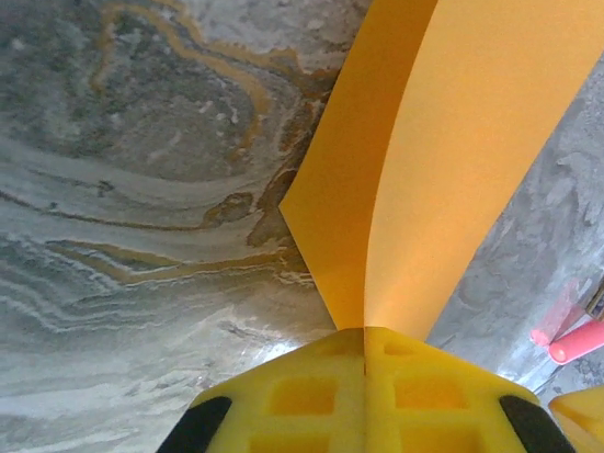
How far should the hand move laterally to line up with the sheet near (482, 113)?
From here, 2.6 centimetres right.

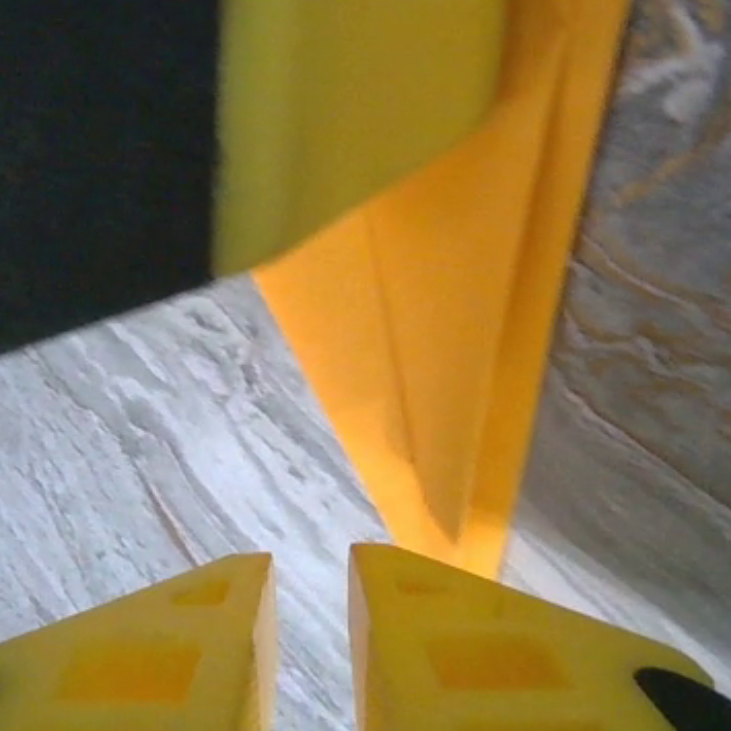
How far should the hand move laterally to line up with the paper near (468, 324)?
From here, 1.9 centimetres right.

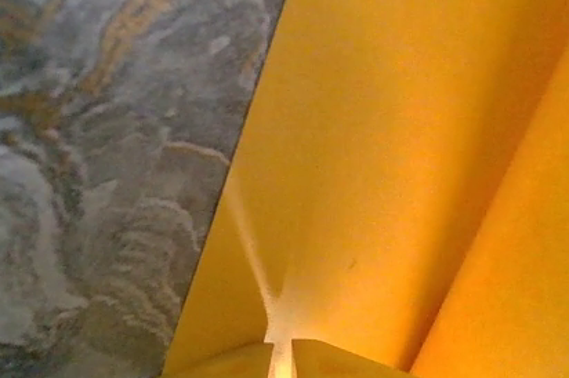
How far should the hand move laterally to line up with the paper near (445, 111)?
From here, 2.5 centimetres right.

